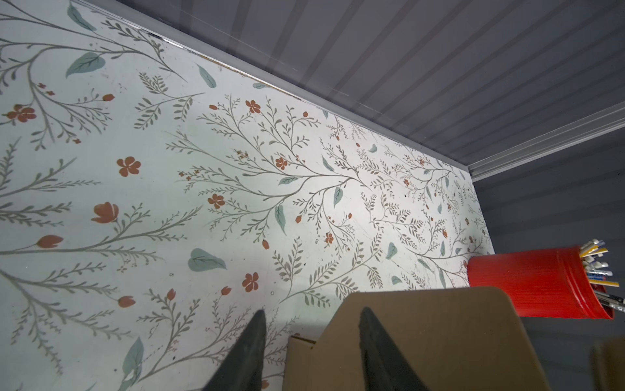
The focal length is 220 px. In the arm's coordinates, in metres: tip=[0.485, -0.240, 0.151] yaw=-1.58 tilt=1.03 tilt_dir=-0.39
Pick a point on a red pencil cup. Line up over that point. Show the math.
Red pencil cup: pixel (541, 277)
Going straight down, the gripper lands at: (231, 316)
Error right in the picture: about 0.444 m
Error up in the picture: about 0.046 m
Picture right, in the arm's axes = (cos(yaw), sin(yaw)) = (cos(-1.58), sin(-1.58)) = (-0.009, -1.000)
Picture up, in the arm's axes = (-sin(yaw), cos(yaw)) = (1.000, -0.009)
Move = error right * picture right + error up * picture up = 0.444 * (-0.009, -1.000) + 0.046 * (1.000, -0.009) = (0.042, -0.444) m
Goal = tip + move = (0.485, -0.240) + (0.042, -0.444) = (0.527, -0.684) m
Distance to move = sqrt(0.042^2 + (-0.444)^2) = 0.446 m
Already lined up (within 0.02 m)? 0.446 >= 0.02, so no
